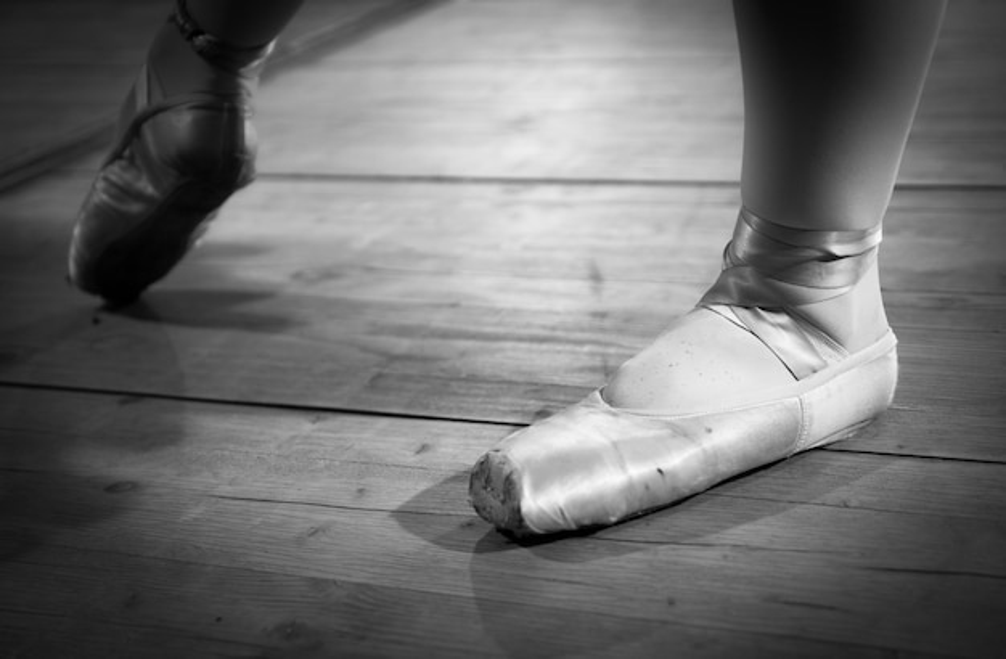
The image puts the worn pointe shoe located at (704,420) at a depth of 91 centimetres.
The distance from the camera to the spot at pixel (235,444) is 100 centimetres.
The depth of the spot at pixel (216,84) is 112 centimetres.
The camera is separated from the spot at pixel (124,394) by 108 centimetres.
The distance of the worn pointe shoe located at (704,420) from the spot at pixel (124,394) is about 37 centimetres.
